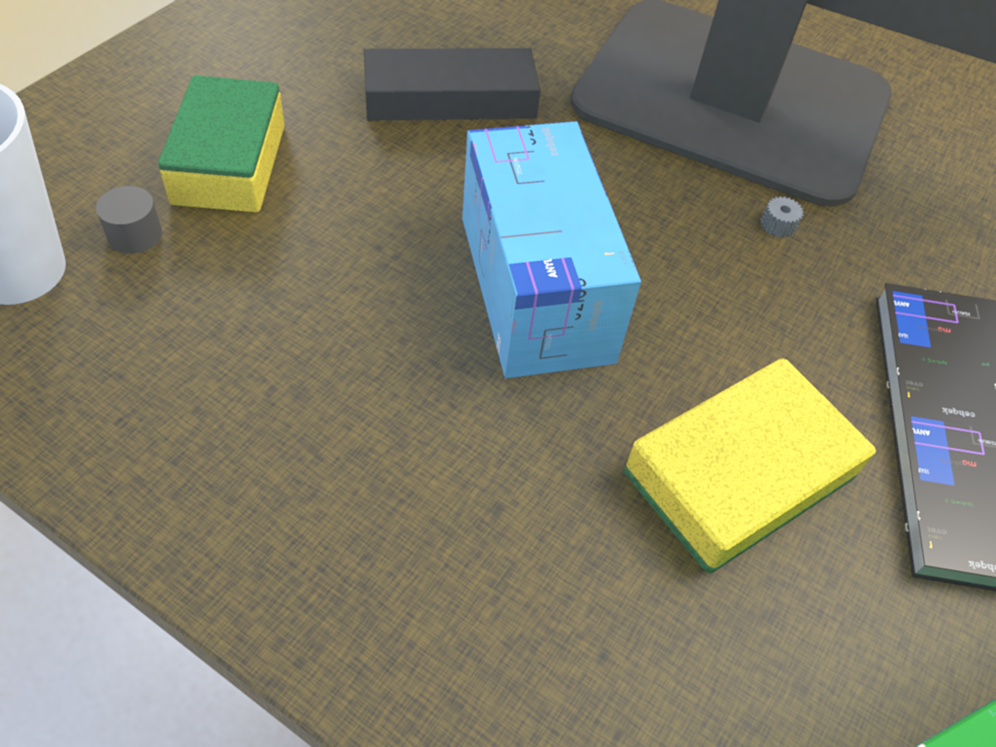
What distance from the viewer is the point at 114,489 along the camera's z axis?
0.48m

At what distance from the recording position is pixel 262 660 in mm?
430

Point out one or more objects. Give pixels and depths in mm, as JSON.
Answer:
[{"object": "box", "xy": [546, 249], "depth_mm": 496}, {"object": "gear", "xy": [782, 217], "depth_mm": 613}]

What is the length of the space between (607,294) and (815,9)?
1.507 ft

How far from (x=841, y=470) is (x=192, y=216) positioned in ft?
1.39

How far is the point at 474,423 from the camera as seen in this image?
1.694ft

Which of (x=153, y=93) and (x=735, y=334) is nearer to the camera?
(x=735, y=334)

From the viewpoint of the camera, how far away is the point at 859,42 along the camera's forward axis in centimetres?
76.7

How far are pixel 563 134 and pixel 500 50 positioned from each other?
16.3 cm

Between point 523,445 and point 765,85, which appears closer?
point 523,445

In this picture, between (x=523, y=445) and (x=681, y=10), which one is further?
(x=681, y=10)

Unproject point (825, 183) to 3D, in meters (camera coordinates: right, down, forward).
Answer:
(0.230, -0.134, 0.644)

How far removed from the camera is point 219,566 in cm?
45.6

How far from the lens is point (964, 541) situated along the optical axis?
1.568 ft

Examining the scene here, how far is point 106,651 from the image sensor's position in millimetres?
1141

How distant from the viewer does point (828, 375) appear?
1.822ft

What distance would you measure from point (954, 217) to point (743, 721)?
407mm

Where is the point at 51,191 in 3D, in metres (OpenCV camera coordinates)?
(-0.292, -0.119, 0.598)
